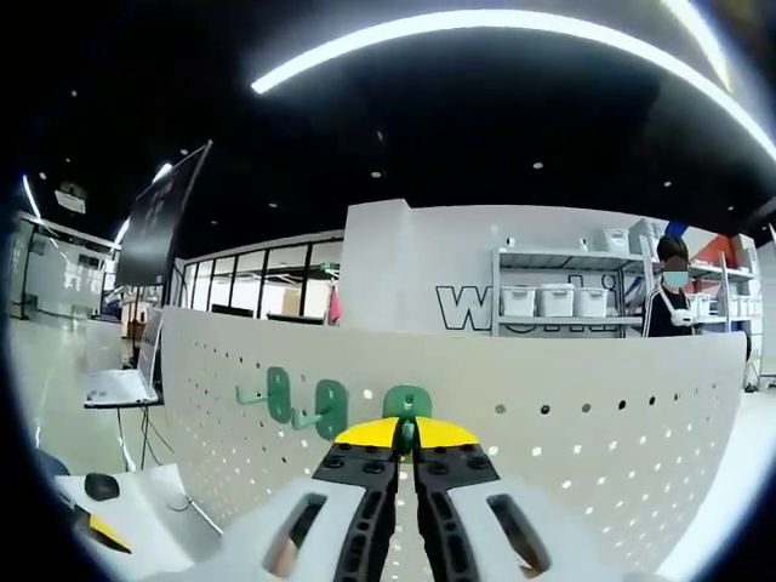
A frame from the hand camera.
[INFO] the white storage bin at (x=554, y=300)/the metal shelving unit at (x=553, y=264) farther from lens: The metal shelving unit
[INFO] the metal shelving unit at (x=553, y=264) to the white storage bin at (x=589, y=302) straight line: 60.7 cm
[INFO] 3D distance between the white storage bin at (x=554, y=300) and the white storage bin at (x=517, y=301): 31.7 cm
